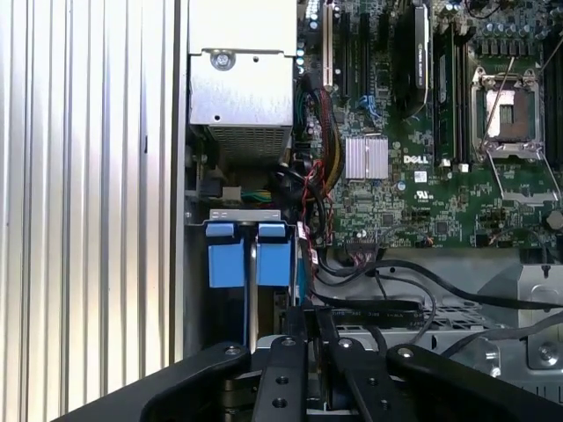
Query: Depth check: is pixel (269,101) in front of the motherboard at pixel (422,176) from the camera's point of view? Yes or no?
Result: yes
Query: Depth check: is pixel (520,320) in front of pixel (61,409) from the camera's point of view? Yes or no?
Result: yes
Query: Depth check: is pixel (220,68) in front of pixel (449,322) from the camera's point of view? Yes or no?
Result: yes
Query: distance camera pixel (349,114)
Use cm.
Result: That's 36.1 cm.
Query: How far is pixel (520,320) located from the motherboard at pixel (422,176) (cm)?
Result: Roughly 15.9 cm.
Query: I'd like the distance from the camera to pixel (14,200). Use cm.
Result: Roughly 35.7 cm from the viewpoint.
